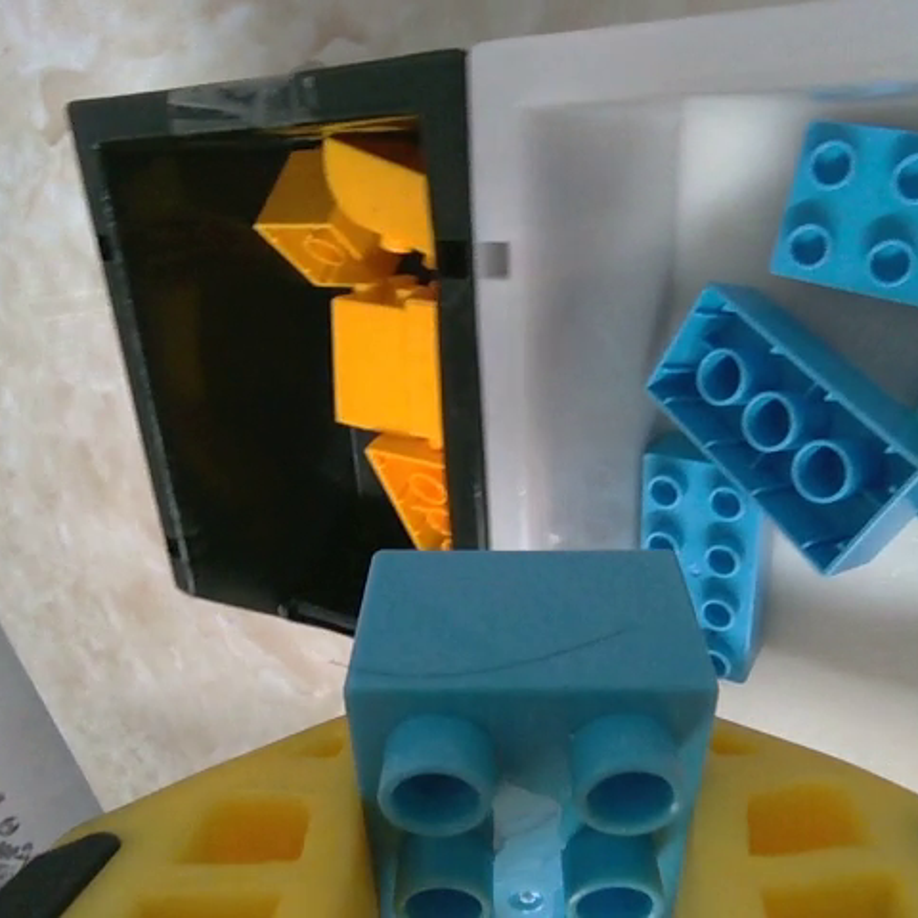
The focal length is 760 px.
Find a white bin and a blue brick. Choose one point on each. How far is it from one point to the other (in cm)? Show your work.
White bin: at (637, 148), depth: about 16.2 cm
Blue brick: at (832, 458), depth: about 16.1 cm
Gap in the image plane: about 7.9 cm
Depth gap = 16.2 - 16.1 = 0.1 cm
Distance = sqrt(gap in the image plane^2 + depth gap^2) = sqrt(7.9^2 + 0.1^2) = 7.9 cm
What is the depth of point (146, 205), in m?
0.198
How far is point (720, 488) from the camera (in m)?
0.185
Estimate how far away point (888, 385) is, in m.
0.177
